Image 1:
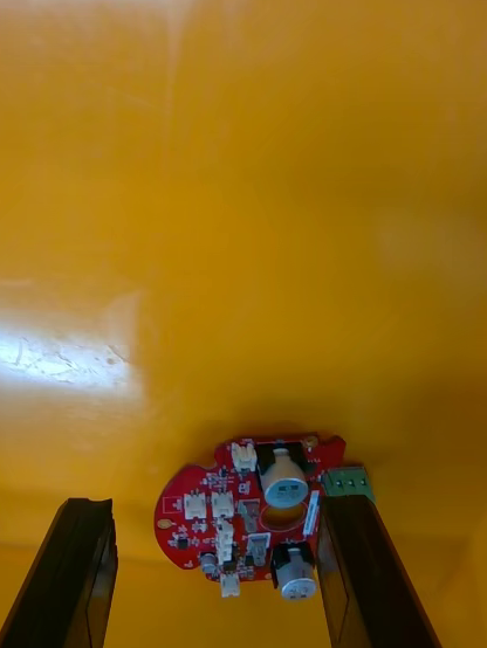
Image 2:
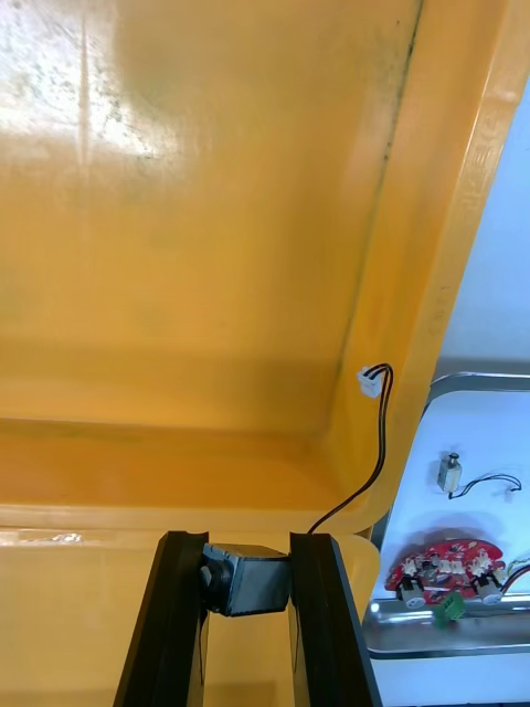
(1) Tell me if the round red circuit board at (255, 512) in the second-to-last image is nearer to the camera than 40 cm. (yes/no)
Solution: yes
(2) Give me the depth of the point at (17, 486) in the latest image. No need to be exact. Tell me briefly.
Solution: The depth is 22 cm.
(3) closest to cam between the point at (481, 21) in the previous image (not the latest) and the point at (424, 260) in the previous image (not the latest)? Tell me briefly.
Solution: The point at (481, 21) in the previous image (not the latest) is nearer.
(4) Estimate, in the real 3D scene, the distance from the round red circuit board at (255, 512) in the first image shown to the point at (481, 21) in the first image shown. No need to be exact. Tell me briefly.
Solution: Roughly 18 cm.
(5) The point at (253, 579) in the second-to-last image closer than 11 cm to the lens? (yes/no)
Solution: no
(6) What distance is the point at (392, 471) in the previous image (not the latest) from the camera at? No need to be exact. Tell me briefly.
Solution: The camera is 19 cm from the point at (392, 471) in the previous image (not the latest).
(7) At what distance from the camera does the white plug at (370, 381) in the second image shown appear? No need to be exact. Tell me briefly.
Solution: 23 cm, roughly.
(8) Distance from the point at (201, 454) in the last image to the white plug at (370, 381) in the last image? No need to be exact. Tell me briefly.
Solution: Just about 11 cm.
